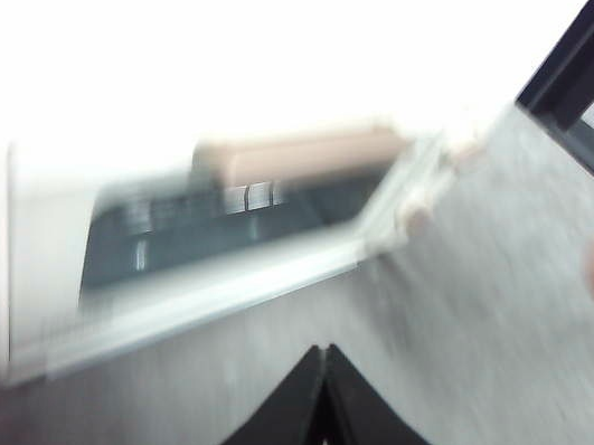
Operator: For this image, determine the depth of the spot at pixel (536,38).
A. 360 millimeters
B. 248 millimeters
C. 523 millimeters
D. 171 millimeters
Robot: A
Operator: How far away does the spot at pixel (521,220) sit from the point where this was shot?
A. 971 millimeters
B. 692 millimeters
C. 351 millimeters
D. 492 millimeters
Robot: B
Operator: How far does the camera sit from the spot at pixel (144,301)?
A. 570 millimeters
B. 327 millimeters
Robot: B
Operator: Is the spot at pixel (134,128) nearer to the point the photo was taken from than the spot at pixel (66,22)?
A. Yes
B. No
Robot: B
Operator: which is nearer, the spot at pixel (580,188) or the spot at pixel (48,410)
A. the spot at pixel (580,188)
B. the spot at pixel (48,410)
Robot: B
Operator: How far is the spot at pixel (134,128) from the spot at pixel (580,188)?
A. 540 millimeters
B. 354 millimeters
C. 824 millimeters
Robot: C
